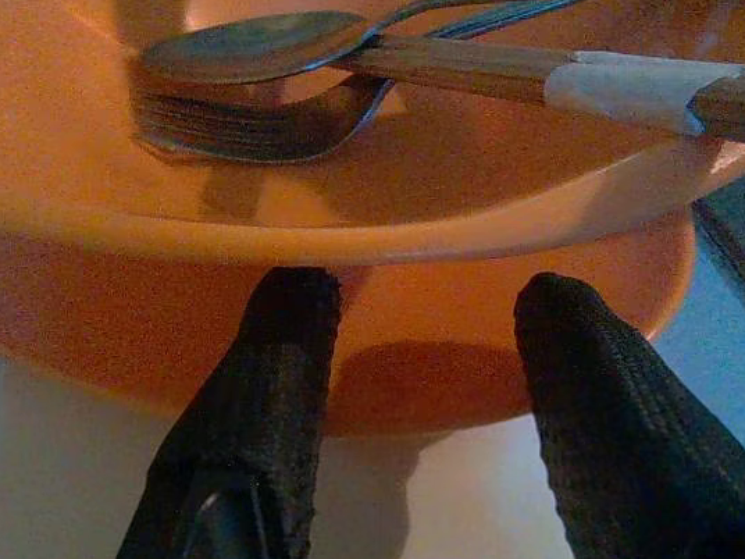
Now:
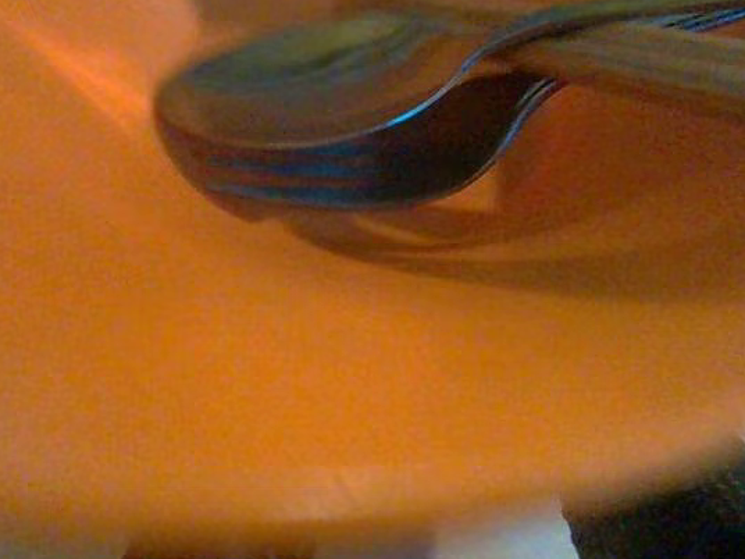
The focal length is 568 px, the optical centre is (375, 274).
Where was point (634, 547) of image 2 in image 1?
on the gripper
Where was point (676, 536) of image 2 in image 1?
on the gripper
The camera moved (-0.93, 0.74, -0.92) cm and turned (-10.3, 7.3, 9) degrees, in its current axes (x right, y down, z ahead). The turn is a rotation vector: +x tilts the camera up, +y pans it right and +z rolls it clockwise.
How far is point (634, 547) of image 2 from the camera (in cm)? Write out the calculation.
Match in image 1: it moves with the camera, so can't triangulate
Estimated depth ≈ 7.2 cm
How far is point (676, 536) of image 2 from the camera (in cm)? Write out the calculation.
Match in image 1: it moves with the camera, so can't triangulate
Estimated depth ≈ 6.4 cm
